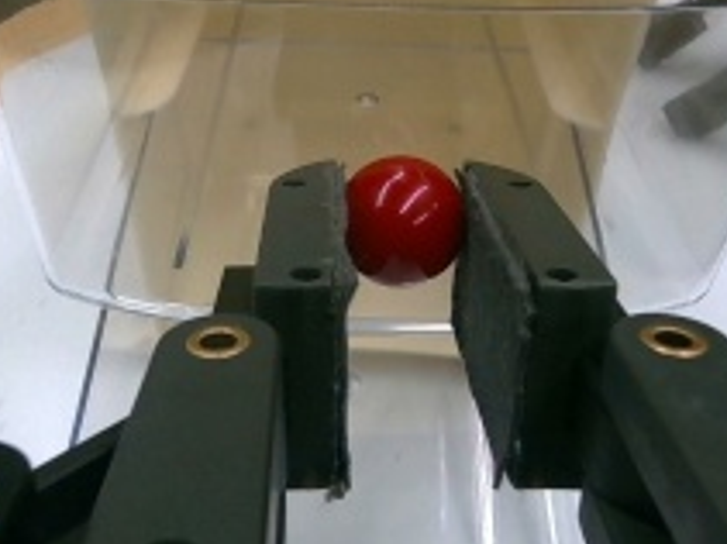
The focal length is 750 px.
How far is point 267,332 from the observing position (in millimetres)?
77

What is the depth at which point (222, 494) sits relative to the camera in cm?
5.7

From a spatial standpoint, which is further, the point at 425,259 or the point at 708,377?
the point at 425,259

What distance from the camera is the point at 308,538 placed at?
215 millimetres

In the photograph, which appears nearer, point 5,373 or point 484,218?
point 484,218

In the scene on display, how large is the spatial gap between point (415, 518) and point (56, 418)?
0.12 meters

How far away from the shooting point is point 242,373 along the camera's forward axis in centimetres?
7.1

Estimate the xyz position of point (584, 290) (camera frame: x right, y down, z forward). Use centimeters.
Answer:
(2.4, 0.2, 8.1)

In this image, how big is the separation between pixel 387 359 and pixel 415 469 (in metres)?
0.04

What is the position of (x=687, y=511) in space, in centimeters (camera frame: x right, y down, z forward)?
(2.6, 1.9, 6.1)

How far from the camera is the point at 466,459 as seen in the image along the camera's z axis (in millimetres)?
237

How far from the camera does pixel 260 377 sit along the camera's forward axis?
7.1 cm

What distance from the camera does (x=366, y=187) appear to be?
0.11 meters

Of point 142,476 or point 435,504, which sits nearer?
point 142,476

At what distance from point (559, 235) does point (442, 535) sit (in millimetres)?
149

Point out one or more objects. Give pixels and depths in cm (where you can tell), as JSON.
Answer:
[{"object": "clear plastic drawer", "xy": [136, 180]}, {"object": "red knob", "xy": [404, 215], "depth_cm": 10.9}]

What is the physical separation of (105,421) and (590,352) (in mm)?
195

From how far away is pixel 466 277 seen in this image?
0.11m
